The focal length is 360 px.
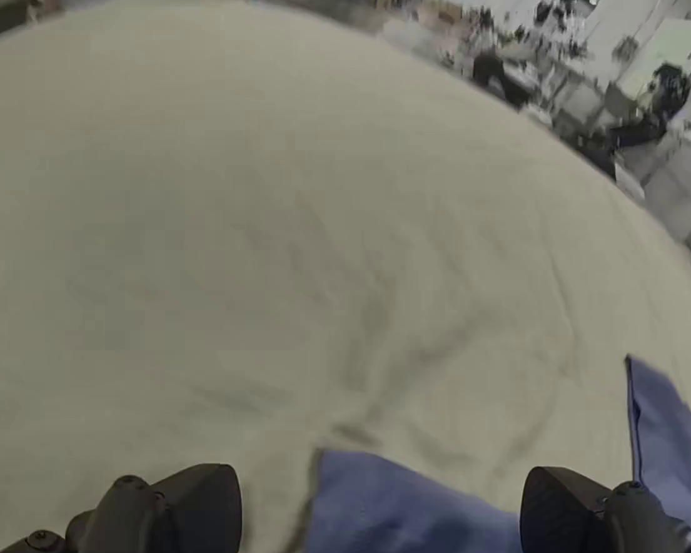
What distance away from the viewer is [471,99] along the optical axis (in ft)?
1.966

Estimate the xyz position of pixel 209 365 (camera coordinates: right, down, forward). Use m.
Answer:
(-0.051, 0.032, 0.125)

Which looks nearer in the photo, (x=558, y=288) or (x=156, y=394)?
(x=156, y=394)

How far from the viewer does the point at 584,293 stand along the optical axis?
267 millimetres

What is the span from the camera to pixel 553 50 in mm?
2755

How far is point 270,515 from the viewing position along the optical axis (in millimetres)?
95

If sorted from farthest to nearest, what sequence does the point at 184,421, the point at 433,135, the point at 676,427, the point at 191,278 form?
the point at 433,135 → the point at 676,427 → the point at 191,278 → the point at 184,421

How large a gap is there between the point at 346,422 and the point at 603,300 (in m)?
0.288

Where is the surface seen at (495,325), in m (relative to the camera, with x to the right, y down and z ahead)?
(0.088, 0.028, 0.194)

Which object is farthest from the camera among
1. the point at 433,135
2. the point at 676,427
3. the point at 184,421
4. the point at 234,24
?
the point at 234,24

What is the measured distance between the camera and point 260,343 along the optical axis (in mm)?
138

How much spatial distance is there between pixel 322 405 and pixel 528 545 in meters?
0.087

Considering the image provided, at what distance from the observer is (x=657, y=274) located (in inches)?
16.82

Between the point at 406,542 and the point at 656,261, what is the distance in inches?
26.39

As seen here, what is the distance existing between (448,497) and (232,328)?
0.357ft

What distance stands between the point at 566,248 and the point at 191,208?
33.2 cm

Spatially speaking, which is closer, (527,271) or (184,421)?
(184,421)

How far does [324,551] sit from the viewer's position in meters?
0.091

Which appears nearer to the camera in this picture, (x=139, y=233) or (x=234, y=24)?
(x=139, y=233)

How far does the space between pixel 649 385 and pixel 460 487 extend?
0.231m

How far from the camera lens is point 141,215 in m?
0.162

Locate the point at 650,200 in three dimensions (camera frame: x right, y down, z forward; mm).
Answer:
(2745, -787, 2402)

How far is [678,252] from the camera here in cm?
66.8
